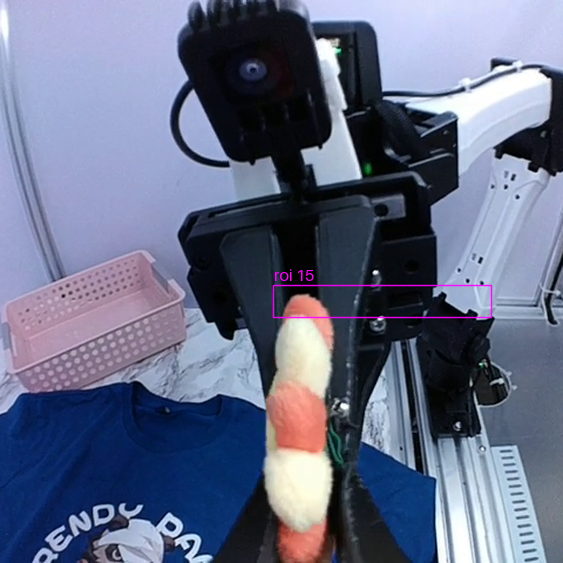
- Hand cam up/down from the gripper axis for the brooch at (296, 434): up
